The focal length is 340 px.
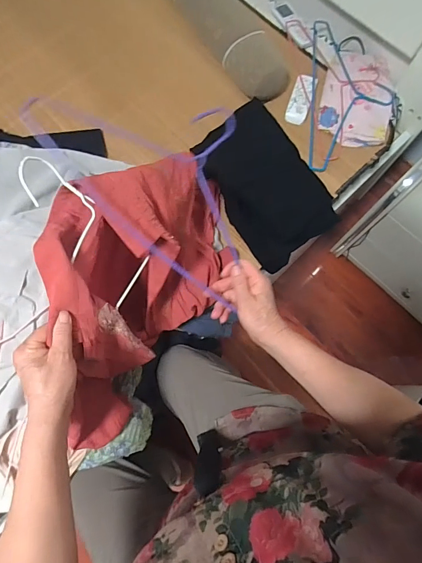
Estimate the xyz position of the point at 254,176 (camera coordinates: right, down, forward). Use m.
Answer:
(0.104, -0.248, 0.813)

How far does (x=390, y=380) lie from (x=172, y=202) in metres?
0.88

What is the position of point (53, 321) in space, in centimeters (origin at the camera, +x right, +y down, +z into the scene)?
(-19.4, 4.9, 42.3)

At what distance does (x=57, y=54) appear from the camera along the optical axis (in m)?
0.91

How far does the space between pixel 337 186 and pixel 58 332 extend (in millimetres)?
671

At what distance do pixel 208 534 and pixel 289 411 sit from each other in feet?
0.90

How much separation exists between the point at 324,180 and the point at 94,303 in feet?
2.00

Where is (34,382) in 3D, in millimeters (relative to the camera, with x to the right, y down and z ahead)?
(-199, 114, 387)

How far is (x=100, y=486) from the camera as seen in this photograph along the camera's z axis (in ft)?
1.92

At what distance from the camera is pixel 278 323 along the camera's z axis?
468 millimetres

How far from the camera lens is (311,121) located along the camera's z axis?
819 millimetres

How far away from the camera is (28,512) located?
0.34 meters

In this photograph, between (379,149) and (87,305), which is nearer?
(87,305)

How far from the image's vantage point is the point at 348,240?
1.03 meters

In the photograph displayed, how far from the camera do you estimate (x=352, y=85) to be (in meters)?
0.84

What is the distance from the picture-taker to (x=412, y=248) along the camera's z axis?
33.48 inches

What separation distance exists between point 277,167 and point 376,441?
0.61m

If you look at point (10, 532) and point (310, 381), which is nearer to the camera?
point (10, 532)

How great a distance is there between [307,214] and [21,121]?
0.73 m

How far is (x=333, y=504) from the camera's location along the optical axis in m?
0.27

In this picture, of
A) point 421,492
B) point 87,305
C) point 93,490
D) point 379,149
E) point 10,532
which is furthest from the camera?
point 379,149

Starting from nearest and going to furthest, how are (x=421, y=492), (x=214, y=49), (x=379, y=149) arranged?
(x=421, y=492), (x=379, y=149), (x=214, y=49)

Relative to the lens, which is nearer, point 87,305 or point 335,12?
point 87,305
